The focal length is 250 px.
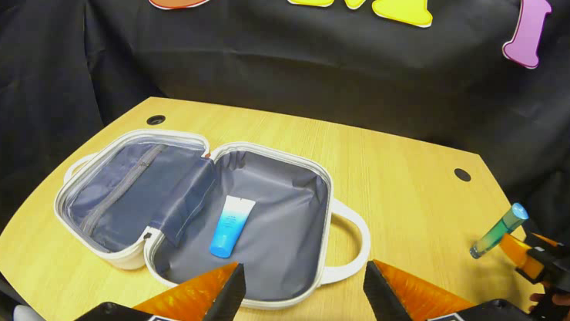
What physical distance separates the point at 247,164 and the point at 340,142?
10.50 inches

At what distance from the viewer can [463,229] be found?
0.383 meters

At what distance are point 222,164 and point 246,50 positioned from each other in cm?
35.9

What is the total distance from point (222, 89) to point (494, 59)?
0.762 m

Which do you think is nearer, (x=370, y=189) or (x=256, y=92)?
(x=370, y=189)

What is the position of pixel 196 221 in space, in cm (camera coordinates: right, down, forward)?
(-12.4, 9.6, 31.6)

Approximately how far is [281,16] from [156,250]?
22.70 inches

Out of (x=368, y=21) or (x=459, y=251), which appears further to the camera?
(x=368, y=21)

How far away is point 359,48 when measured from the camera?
0.501 meters

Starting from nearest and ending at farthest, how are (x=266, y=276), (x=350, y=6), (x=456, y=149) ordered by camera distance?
(x=266, y=276), (x=350, y=6), (x=456, y=149)

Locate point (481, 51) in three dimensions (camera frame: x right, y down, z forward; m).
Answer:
(0.489, -0.322, 0.409)

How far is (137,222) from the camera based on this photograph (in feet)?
0.895

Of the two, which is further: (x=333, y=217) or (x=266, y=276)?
(x=333, y=217)

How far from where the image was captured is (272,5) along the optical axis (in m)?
0.474

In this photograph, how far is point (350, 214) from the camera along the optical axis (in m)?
0.360

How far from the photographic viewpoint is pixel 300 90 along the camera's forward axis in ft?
2.004

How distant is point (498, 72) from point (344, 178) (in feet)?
1.812

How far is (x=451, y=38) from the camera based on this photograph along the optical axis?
1.368 feet

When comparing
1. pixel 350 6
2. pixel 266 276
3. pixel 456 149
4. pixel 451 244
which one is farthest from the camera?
pixel 456 149

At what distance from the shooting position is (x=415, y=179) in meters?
0.504

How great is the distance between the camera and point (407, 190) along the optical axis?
18.54 inches

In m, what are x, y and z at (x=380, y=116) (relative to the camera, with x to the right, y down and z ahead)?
(0.259, -0.136, 0.618)

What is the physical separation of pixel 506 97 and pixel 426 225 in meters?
0.516
